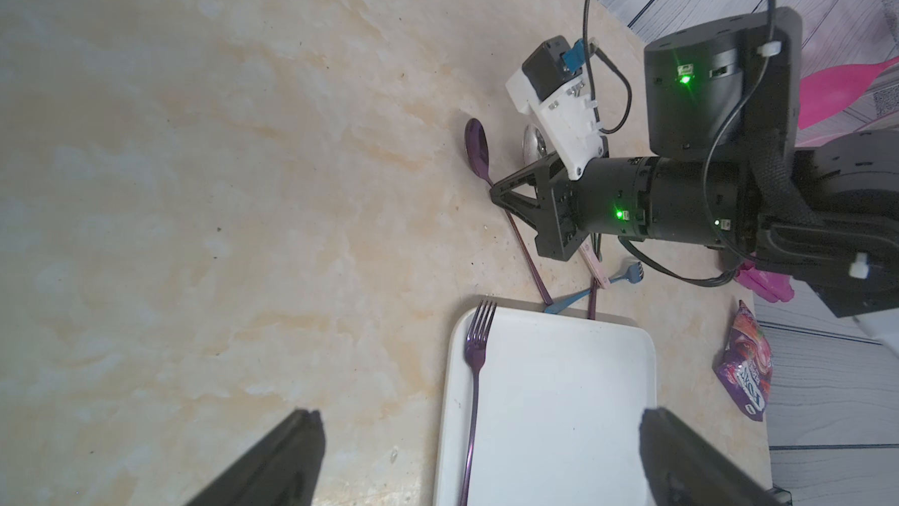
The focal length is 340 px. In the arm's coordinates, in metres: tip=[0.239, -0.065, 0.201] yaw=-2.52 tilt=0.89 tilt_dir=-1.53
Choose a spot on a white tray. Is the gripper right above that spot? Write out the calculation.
White tray: at (567, 379)
Going straight down, the gripper lands at: (321, 343)
Offset right in the image ≈ 0.248 m
Offset up in the image ≈ -0.049 m
Image right, in the arm's axes = (cos(yaw), sin(yaw)) = (cos(-2.52), sin(-2.52)) = (-0.813, -0.582)
Image up, in the arm's axes = (-sin(yaw), cos(yaw)) = (0.582, -0.813)
Move = offset right × image right + offset up × image up = 0.248 × (-0.813, -0.582) + (-0.049) × (0.582, -0.813) = (-0.230, -0.104) m
Target = tip + move = (0.239, -0.065) + (-0.230, -0.104) = (0.009, -0.169) m
Length of the move = √((-0.230)² + (-0.104)²) = 0.252 m
Lined up (within 0.02 m)? 0.252 ≥ 0.02, so no
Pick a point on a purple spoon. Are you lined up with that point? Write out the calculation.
Purple spoon: at (477, 148)
Going straight down, the gripper lands at: (321, 343)
Offset right in the image ≈ 0.129 m
Offset up in the image ≈ 0.166 m
Image right, in the arm's axes = (cos(yaw), sin(yaw)) = (cos(-2.52), sin(-2.52)) = (-0.813, -0.582)
Image up, in the arm's axes = (-sin(yaw), cos(yaw)) = (0.582, -0.813)
Move = offset right × image right + offset up × image up = 0.129 × (-0.813, -0.582) + 0.166 × (0.582, -0.813) = (-0.008, -0.210) m
Target = tip + move = (0.239, -0.065) + (-0.008, -0.210) = (0.231, -0.275) m
Length of the move = √((-0.008)² + (-0.210)²) = 0.210 m
Lined up (within 0.02 m)? 0.210 ≥ 0.02, so no
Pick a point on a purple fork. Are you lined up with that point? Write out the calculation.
Purple fork: at (483, 314)
Going straight down, the gripper lands at: (321, 343)
Offset right in the image ≈ 0.135 m
Offset up in the image ≈ 0.017 m
Image right, in the arm's axes = (cos(yaw), sin(yaw)) = (cos(-2.52), sin(-2.52)) = (-0.813, -0.582)
Image up, in the arm's axes = (-sin(yaw), cos(yaw)) = (0.582, -0.813)
Move = offset right × image right + offset up × image up = 0.135 × (-0.813, -0.582) + 0.017 × (0.582, -0.813) = (-0.100, -0.092) m
Target = tip + move = (0.239, -0.065) + (-0.100, -0.092) = (0.139, -0.157) m
Length of the move = √((-0.100)² + (-0.092)²) = 0.136 m
Lined up (within 0.02 m)? 0.136 ≥ 0.02, so no
